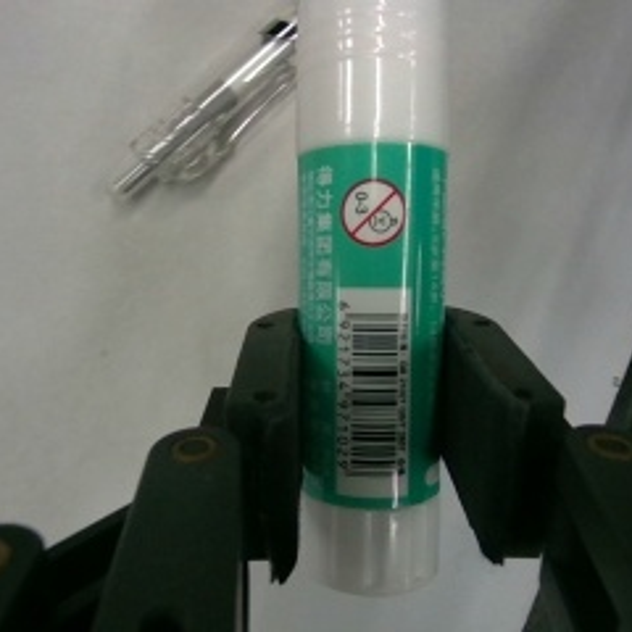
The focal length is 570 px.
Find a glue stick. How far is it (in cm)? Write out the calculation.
Location: (369, 40)
Endpoints: (301, 297), (441, 297)
Size in pixels = 441 - 301 = 140 px
Actual size ~ 1.9 cm
Depth = focal length * actual size / size in pixels = 570 * 1.9 / 140 = 7.7 cm
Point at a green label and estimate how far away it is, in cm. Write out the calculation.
Location: (369, 183)
Endpoints: (372, 143), (372, 506)
Size in pixels = 506 - 143 = 363 px
Actual size ~ 4.9 cm
Depth = focal length * actual size / size in pixels = 570 * 4.9 / 363 = 7.7 cm
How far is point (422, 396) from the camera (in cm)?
7.8
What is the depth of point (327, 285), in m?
0.08
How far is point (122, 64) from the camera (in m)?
0.14
